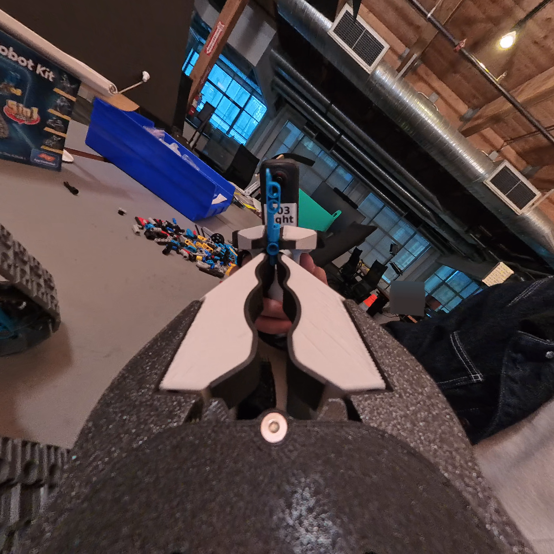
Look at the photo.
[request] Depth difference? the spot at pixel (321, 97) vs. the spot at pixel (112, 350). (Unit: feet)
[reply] The spot at pixel (321, 97) is more remote from the camera than the spot at pixel (112, 350) by 14.5 feet.
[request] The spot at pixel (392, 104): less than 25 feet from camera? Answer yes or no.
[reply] Yes.
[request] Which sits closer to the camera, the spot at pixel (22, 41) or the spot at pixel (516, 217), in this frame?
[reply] Comparing how far the spot at pixel (22, 41) and the spot at pixel (516, 217) are from the camera, the nearer is the spot at pixel (22, 41).
